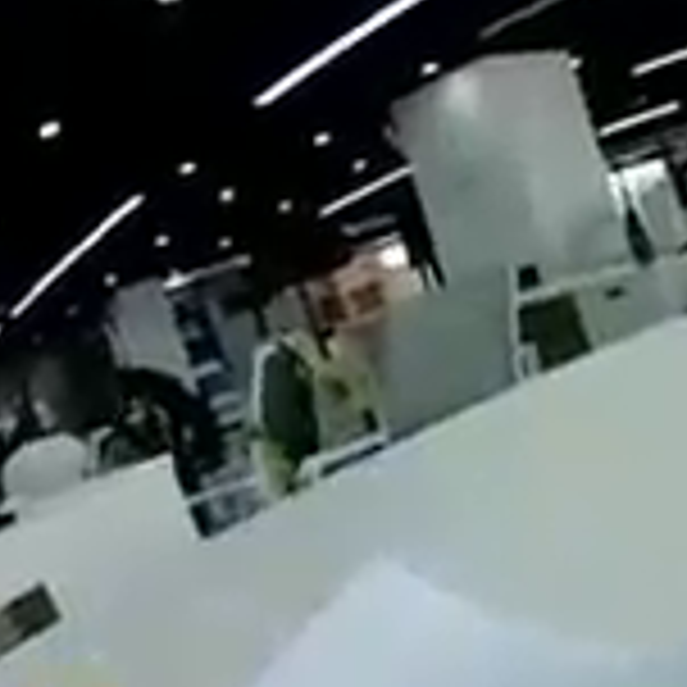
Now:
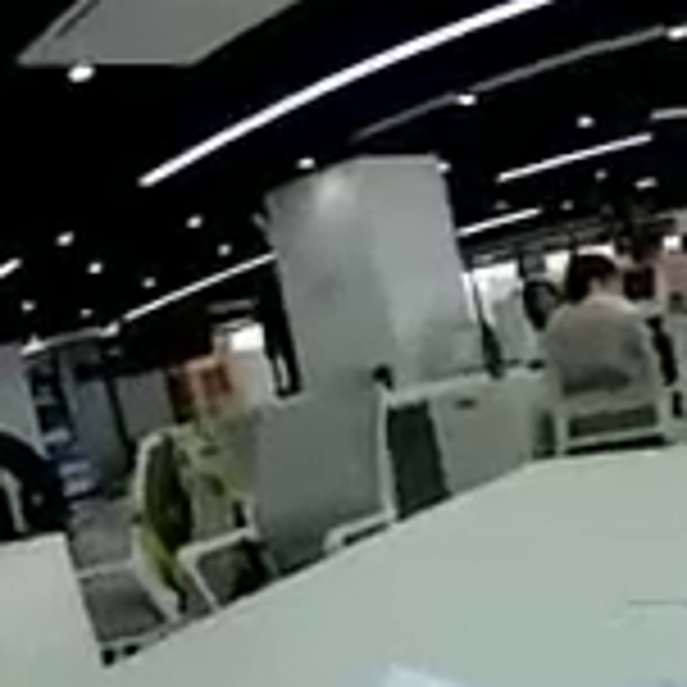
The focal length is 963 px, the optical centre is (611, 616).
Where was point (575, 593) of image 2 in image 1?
out of view
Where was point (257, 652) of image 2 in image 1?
[268, 564]
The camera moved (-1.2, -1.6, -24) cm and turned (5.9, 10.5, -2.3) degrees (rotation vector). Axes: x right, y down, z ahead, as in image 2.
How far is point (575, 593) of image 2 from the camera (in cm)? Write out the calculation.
Same point in image 1: out of view, so can't triangulate
Depth by eye ≈ 71.8 cm
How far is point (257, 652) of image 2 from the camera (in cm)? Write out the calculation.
Same point in image 1: (268, 564)
Lens distortion: too large to triangulate
Depth by eye ≈ 73.2 cm
